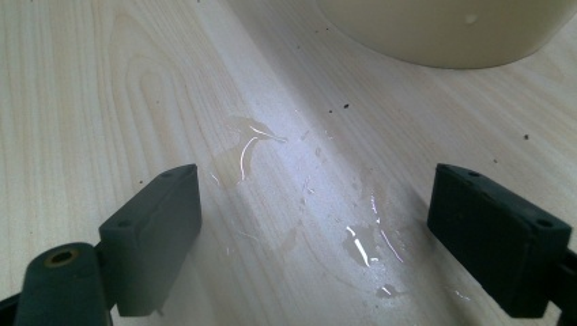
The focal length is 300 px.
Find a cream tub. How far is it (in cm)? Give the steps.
Pixel: (441, 33)
Edges: (347, 34), (554, 34)
Size in the image = 554 - 347 = 207 px
Real size ≈ 9.3 cm
Distance from the camera = focal length × real size / size in the image = 300 × 9.3 / 207 = 13.5 cm
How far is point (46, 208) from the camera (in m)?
0.106
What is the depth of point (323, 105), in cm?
12.7
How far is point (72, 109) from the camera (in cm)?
12.8
